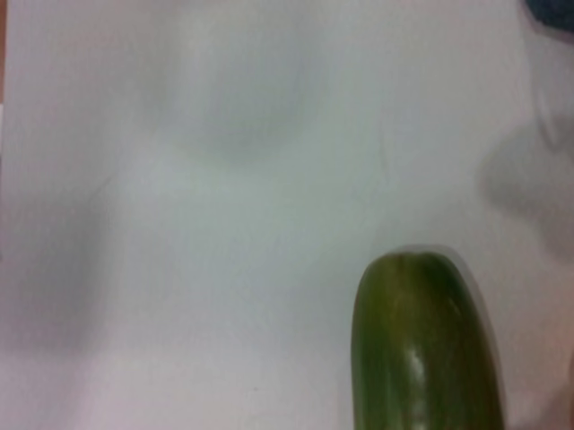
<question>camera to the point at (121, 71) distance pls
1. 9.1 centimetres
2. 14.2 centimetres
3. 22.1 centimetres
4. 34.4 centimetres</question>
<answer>3</answer>
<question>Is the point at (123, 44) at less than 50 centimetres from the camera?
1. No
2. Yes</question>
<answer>2</answer>
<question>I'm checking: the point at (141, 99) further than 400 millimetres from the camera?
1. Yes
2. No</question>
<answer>2</answer>
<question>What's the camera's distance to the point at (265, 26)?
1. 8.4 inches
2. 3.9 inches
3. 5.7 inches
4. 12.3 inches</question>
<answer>1</answer>
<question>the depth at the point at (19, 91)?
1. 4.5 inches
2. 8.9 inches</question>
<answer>2</answer>
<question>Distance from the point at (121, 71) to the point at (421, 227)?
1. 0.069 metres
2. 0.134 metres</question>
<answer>2</answer>
